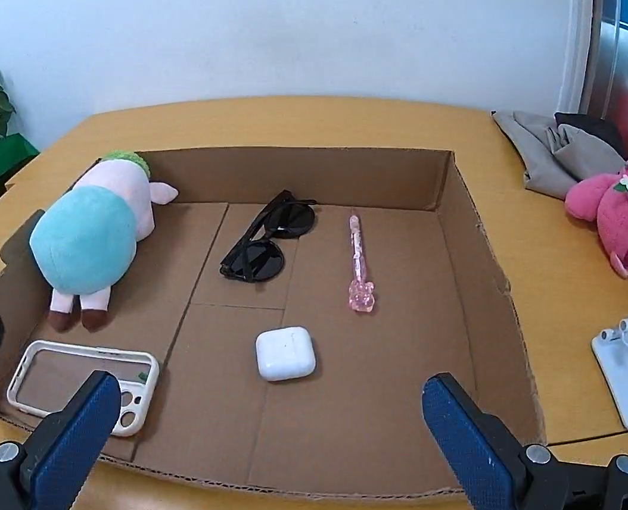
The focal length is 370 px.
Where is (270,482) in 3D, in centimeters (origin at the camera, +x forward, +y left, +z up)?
(21.3, 2.6, -15.5)

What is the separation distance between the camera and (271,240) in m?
0.398

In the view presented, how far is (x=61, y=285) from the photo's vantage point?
0.281 m

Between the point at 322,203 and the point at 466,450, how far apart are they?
0.384 m

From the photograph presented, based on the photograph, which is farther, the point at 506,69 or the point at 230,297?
the point at 506,69

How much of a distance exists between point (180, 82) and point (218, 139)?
331 millimetres

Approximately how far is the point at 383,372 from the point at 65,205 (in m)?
0.315

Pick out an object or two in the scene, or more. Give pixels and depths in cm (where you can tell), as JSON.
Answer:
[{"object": "shallow cardboard box", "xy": [485, 268], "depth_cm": 27.9}, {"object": "white phone case", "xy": [80, 384]}, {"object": "pink pen", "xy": [357, 262], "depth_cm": 35.5}, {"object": "grey cloth", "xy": [551, 149], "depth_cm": 53.2}]

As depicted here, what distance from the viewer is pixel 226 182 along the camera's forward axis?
0.434 metres

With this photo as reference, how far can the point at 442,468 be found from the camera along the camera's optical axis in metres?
0.217

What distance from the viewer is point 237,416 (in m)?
0.250

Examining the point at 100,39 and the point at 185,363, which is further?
the point at 100,39

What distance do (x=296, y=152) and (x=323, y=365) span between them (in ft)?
0.777

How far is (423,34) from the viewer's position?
70.3 cm

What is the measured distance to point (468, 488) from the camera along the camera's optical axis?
0.074 meters

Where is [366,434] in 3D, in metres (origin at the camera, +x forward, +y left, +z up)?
(0.240, -0.040, -0.128)

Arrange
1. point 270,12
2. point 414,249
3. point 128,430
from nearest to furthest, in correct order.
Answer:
point 128,430 < point 414,249 < point 270,12

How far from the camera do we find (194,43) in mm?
747
